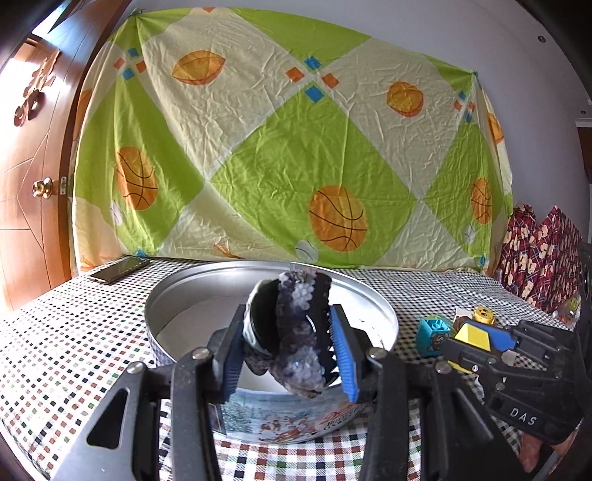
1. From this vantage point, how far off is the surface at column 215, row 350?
roughly 8.0 centimetres
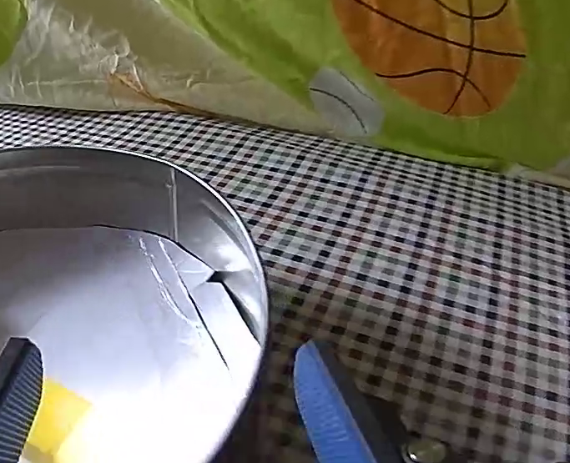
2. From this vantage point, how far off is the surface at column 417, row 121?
roughly 41.2 centimetres
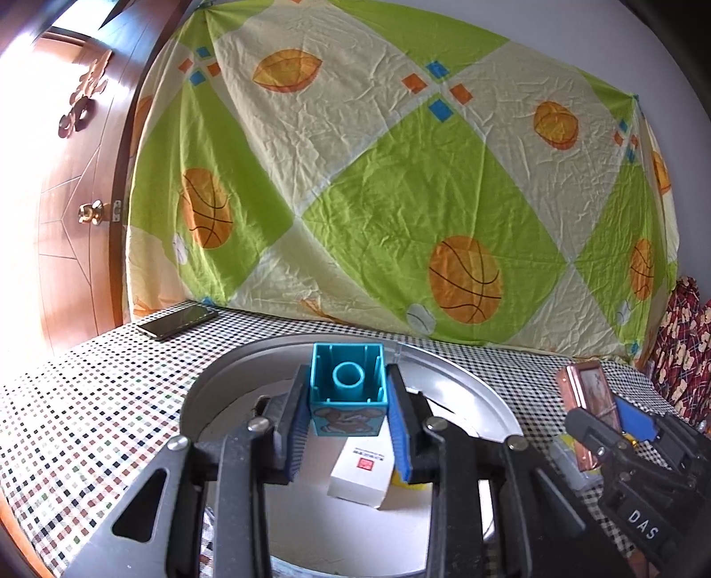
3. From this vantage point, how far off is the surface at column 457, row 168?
roughly 40.3 centimetres
